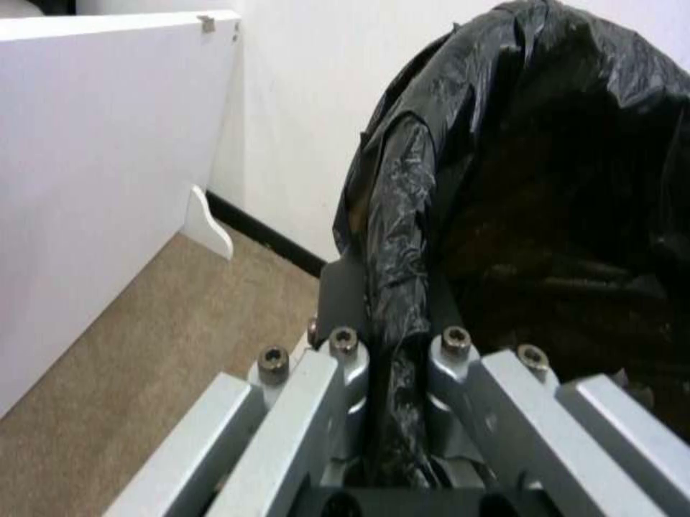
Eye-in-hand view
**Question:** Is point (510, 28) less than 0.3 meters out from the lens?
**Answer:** Yes

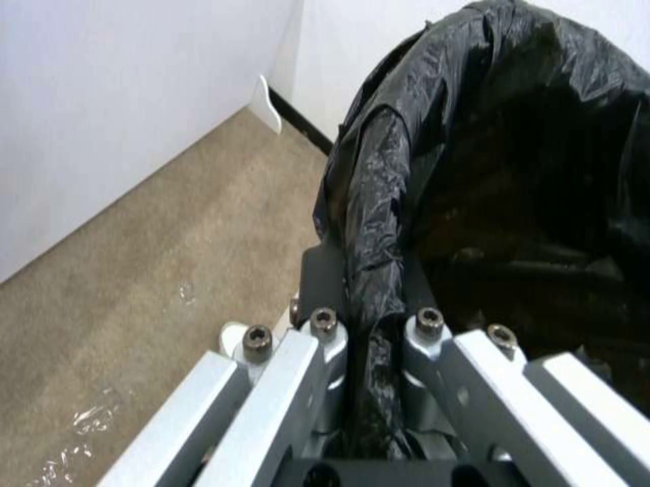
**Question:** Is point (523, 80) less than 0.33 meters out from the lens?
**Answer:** Yes

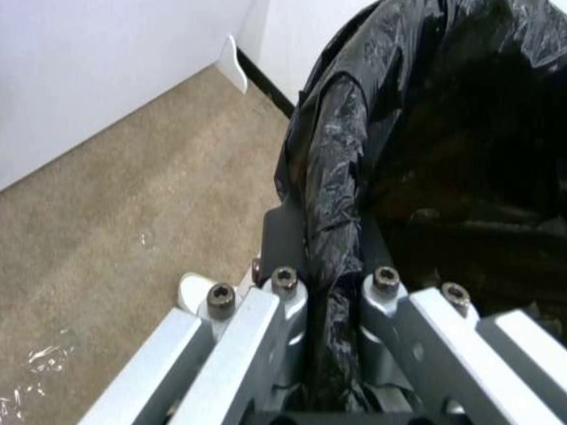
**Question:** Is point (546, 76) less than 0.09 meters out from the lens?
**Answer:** No

